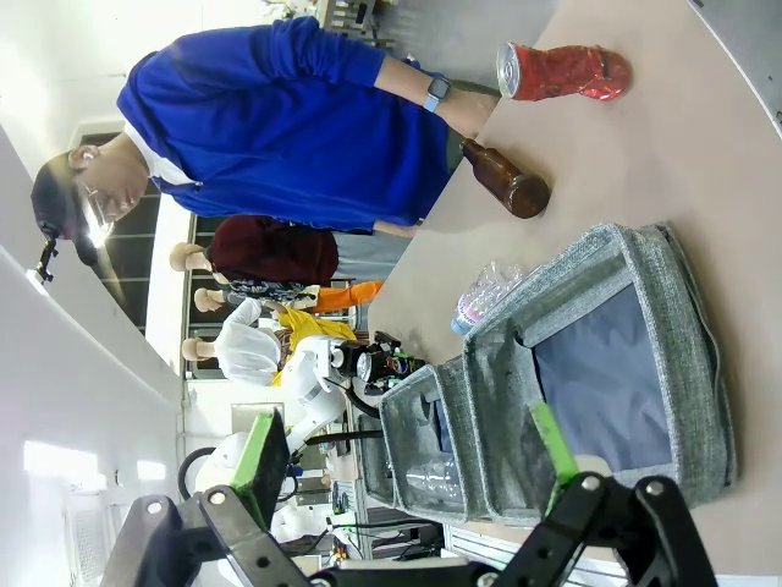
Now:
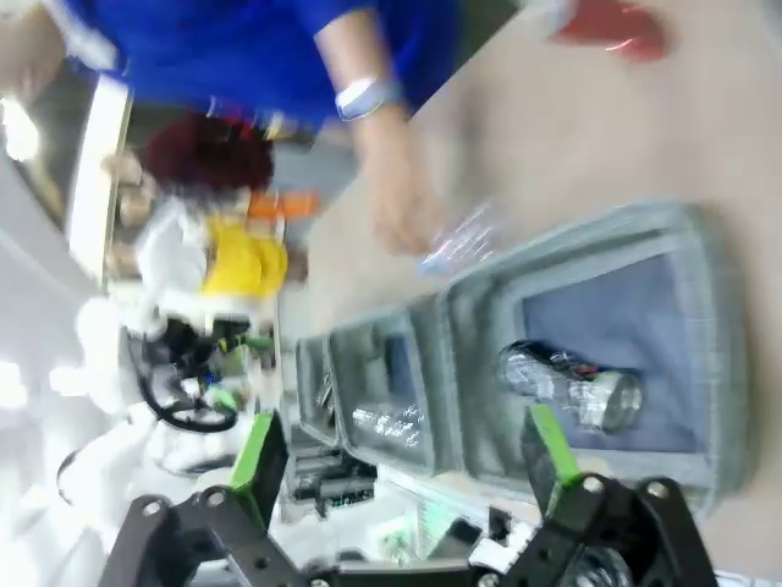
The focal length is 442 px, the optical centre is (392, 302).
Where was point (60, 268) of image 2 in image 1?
[138, 362]
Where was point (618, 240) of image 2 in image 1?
[595, 276]
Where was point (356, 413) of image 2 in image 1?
[409, 476]
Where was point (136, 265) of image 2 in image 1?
[214, 360]
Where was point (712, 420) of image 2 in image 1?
[672, 419]
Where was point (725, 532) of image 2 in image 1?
[732, 540]
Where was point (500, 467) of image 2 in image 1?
[522, 502]
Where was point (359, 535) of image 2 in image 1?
out of view
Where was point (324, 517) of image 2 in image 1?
hidden
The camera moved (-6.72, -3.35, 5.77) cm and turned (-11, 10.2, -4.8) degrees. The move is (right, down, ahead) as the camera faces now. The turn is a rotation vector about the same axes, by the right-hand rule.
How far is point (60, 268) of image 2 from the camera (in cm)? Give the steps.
In image 1: (138, 362)
Lens distortion: too large to triangulate
Depth by eye ≈ 332.6 cm
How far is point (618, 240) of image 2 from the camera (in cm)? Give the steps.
In image 1: (595, 276)
Lens distortion: too large to triangulate
Depth by eye ≈ 33.4 cm
